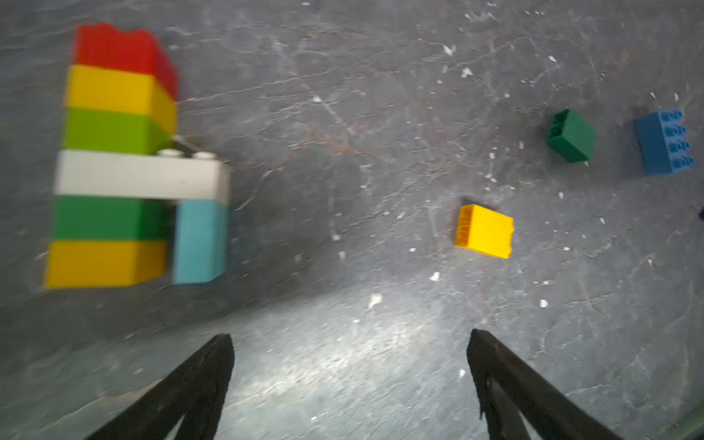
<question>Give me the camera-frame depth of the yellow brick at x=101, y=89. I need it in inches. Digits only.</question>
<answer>5</answer>
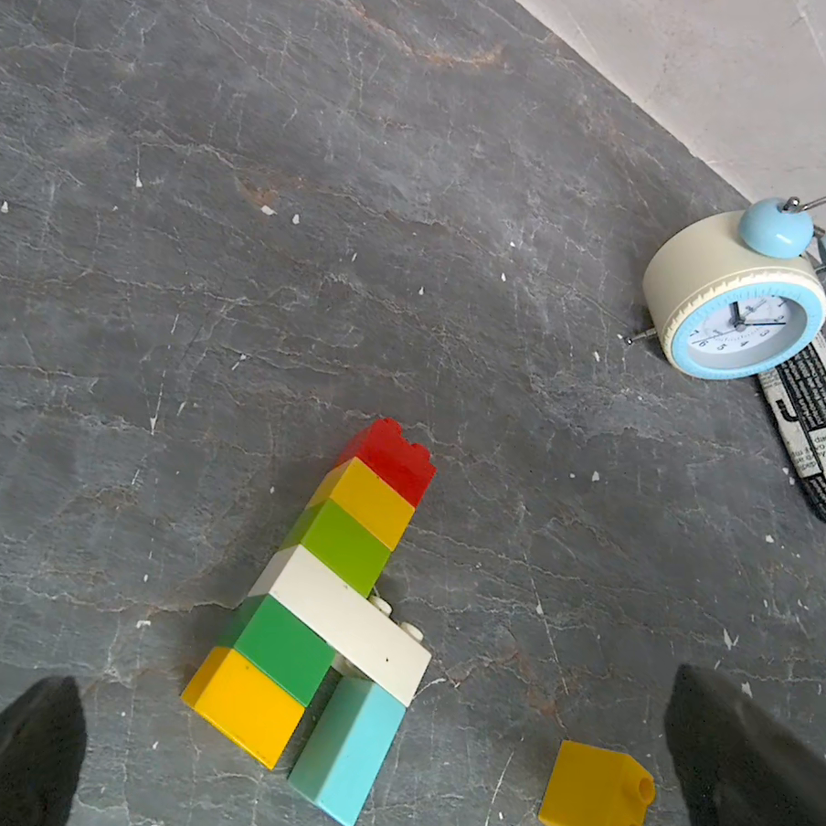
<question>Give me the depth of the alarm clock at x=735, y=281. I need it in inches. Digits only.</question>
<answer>12</answer>
